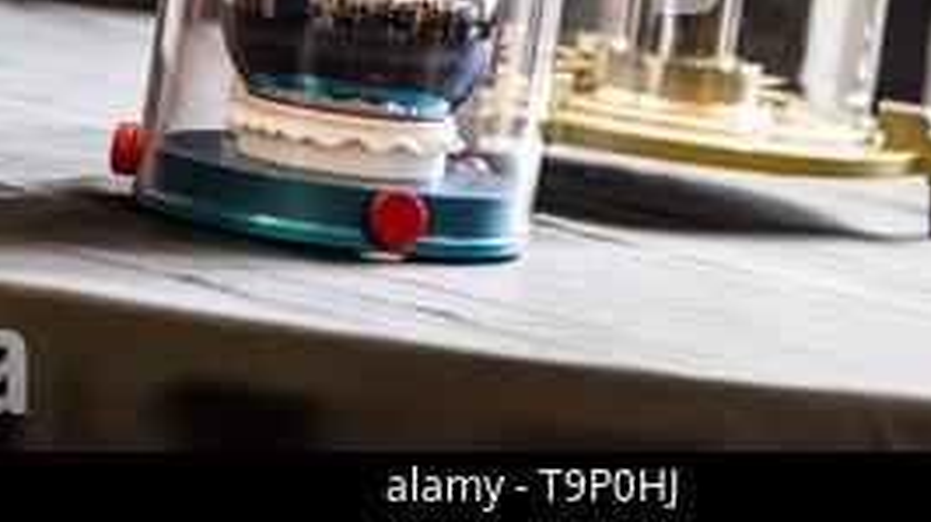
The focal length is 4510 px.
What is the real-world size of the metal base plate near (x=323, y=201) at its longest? 0.4 ft.
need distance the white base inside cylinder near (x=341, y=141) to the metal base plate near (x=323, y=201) 0.1 ft.
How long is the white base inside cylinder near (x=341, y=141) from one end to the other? 0.3 ft.
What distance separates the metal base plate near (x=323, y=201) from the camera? 5.1 ft.
